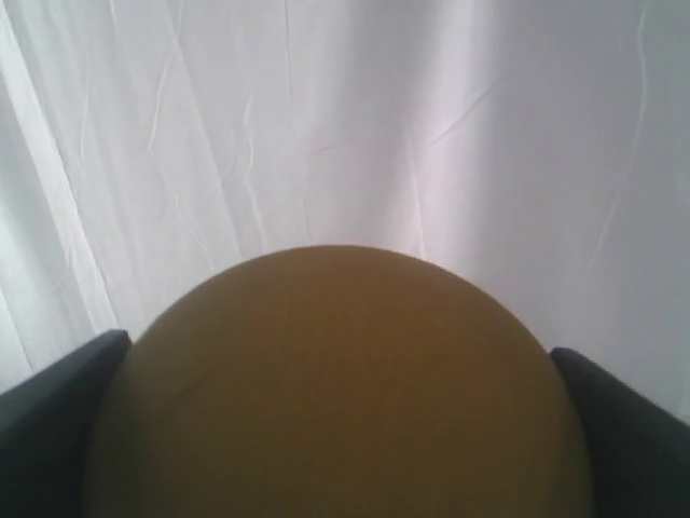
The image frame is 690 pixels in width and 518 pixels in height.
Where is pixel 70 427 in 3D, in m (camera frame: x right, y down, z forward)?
(-0.046, 0.032, 0.091)

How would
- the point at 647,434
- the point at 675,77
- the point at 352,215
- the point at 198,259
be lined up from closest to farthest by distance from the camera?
1. the point at 647,434
2. the point at 675,77
3. the point at 352,215
4. the point at 198,259

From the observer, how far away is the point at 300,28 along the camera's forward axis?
0.559 metres

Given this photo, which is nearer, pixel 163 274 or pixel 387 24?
pixel 387 24

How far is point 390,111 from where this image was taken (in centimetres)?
54.3

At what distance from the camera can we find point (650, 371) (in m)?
0.525

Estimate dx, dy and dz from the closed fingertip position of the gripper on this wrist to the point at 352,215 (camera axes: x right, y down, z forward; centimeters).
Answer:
(1.1, -5.5, 48.5)

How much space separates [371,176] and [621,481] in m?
0.500

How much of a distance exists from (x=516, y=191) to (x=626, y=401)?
443 mm

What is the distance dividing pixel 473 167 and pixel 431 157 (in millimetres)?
44

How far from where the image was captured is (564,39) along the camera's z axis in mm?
456

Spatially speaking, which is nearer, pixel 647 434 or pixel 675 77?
pixel 647 434

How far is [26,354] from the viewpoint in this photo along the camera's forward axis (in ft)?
3.521

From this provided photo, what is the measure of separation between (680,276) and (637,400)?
1.530 feet

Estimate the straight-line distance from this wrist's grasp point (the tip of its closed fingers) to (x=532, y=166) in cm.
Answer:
43.1

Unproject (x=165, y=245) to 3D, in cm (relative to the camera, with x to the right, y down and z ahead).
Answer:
(-25.8, 1.4, 77.4)

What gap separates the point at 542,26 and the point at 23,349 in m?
1.092

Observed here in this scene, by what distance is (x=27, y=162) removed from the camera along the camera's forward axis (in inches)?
34.09

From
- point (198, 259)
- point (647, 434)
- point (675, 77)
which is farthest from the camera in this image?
point (198, 259)

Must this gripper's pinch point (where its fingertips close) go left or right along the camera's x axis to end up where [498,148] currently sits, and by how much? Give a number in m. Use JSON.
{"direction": "right", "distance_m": 0.148}

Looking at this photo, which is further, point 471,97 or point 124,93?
point 124,93

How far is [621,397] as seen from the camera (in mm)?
95

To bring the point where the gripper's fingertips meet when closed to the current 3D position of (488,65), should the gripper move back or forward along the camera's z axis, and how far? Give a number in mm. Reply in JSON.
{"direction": "forward", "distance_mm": 366}

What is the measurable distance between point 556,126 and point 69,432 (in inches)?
18.75

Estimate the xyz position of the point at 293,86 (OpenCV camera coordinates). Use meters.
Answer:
(-0.054, -0.164, 0.586)

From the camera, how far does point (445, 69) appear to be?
19.84 inches

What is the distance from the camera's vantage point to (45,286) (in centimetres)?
95.7
